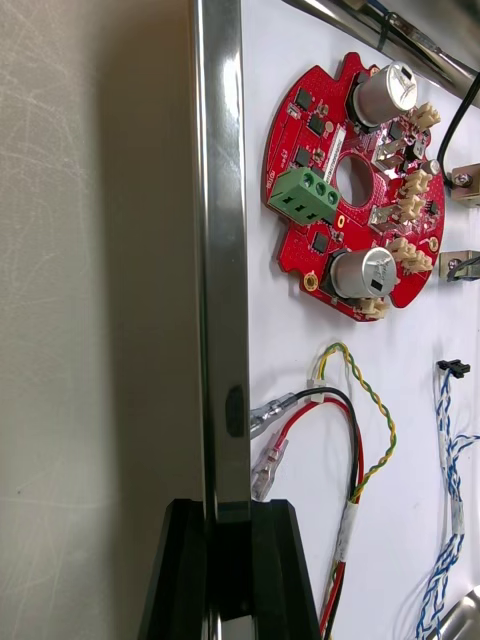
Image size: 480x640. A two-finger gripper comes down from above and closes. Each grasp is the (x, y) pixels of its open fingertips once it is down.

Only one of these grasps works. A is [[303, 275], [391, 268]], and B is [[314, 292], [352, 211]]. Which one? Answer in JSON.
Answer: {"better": "A", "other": "slips"}

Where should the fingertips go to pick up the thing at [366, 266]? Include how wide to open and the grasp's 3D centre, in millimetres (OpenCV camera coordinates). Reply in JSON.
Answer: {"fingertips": [[317, 212], [382, 325]], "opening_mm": 69, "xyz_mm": [55, -21, 180]}

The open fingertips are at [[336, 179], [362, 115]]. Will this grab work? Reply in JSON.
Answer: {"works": false, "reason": "misses"}

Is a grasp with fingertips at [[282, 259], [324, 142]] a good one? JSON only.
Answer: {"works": true}

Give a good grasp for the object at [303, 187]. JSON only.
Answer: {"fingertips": [[287, 236], [314, 159]]}

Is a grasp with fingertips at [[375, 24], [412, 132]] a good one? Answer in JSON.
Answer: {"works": false, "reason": "slips"}

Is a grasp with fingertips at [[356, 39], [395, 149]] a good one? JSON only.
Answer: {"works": true}

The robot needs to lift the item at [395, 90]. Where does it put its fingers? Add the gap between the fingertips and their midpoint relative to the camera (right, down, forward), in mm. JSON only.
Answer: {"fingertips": [[365, 47], [388, 145]], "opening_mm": 44, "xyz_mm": [68, -103, 182]}

